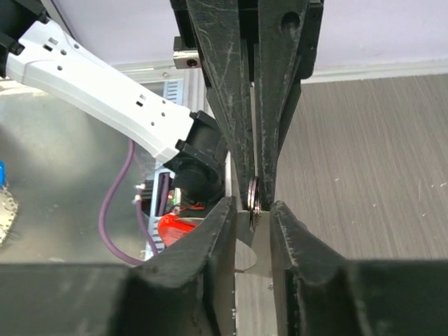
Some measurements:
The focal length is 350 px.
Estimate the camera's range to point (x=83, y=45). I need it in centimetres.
Close to 70.7 cm.

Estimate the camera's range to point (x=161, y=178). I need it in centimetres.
Close to 58.4 cm.

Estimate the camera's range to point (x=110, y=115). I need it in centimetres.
Close to 40.8 cm.

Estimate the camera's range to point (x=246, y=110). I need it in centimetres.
Close to 14.3 cm.

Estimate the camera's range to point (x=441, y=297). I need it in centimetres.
Close to 3.1 cm.

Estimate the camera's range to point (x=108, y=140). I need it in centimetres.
Close to 64.2 cm.

